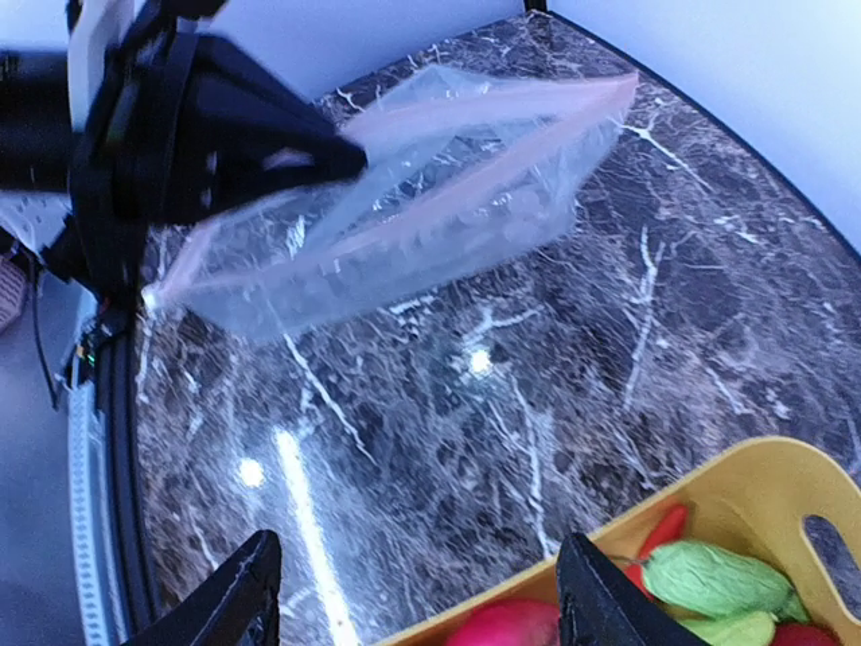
### Which direction, right or left, would the food at pixel (694, 575) travel in this view if relocated farther from the gripper on the same side?
right

### Moving sideways, through which edge could the food at pixel (694, 575) leave the frame after the shorter trip: right or left?
right

